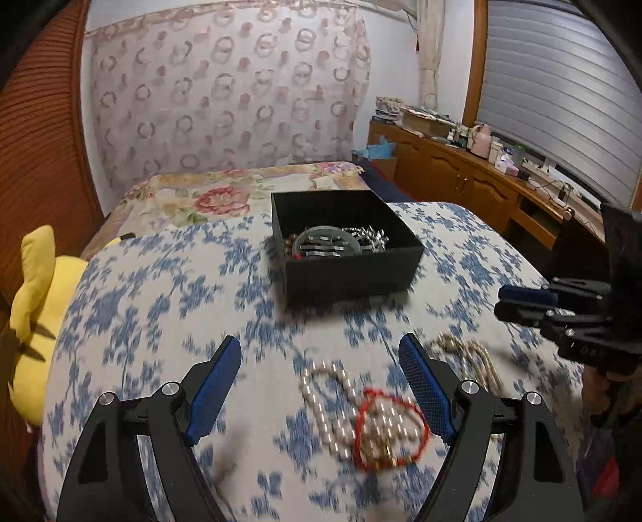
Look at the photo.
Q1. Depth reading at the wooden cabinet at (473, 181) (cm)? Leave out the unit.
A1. 120

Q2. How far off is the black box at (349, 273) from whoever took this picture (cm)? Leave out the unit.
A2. 21

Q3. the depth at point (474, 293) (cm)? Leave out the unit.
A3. 26

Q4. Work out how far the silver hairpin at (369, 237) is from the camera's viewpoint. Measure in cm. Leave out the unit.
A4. 28

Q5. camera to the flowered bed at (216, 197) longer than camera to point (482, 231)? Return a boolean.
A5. true

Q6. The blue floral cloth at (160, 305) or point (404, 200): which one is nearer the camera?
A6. blue floral cloth at (160, 305)

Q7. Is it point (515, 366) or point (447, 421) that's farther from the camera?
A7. point (515, 366)

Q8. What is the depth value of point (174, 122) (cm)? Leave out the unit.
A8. 139

